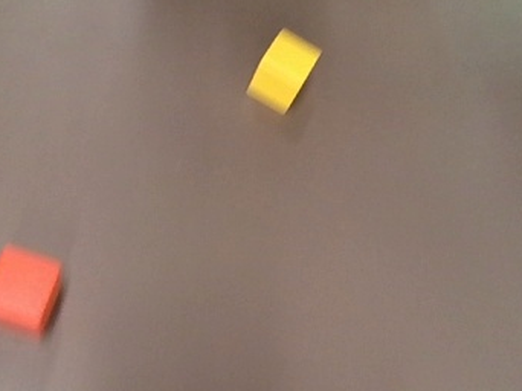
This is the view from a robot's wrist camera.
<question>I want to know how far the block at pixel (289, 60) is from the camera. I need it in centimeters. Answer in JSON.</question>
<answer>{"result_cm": 61.9}</answer>
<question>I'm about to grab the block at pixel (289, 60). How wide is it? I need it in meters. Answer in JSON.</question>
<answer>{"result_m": 0.049}</answer>
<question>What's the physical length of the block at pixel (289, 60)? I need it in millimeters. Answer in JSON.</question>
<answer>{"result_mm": 76}</answer>
